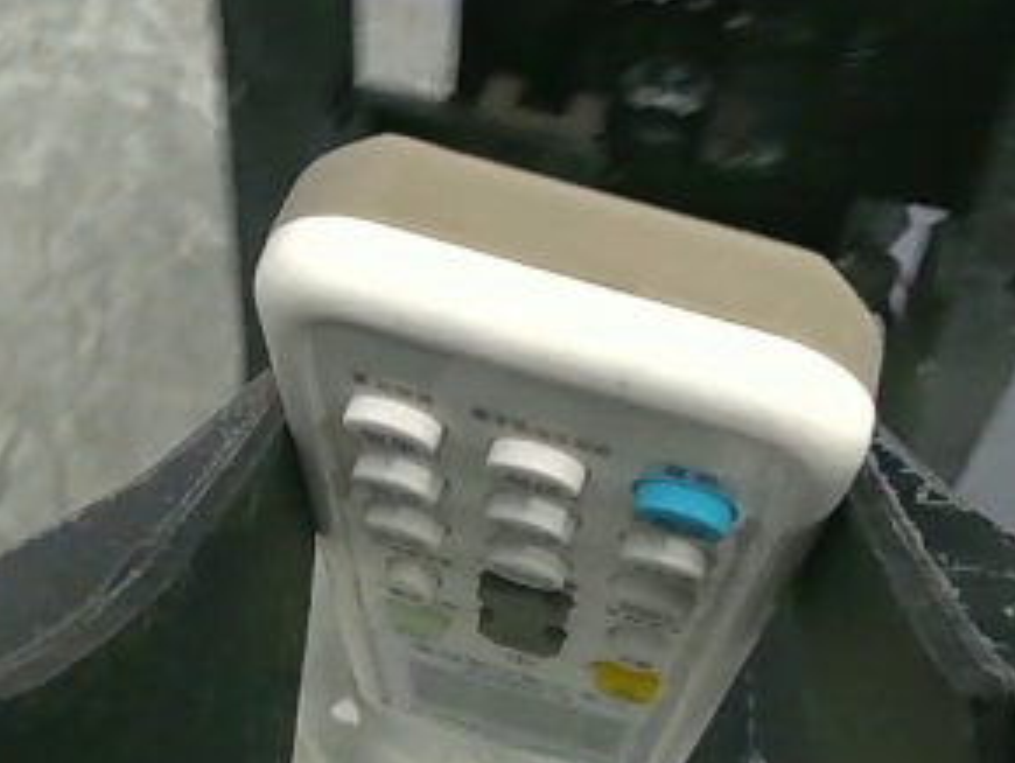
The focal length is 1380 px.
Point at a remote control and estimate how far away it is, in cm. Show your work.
Location: (582, 414)
Endpoints: (277, 376), (802, 550)
Size in pixels = √((802 - 277)² + (550 - 376)²) = 553 px
Real size ≈ 4.9 cm
Depth = focal length · real size / size in pixels = 1380 · 4.9 / 553 = 12.2 cm
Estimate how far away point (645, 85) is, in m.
0.225
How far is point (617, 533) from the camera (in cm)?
12.6
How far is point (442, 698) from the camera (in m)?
0.167
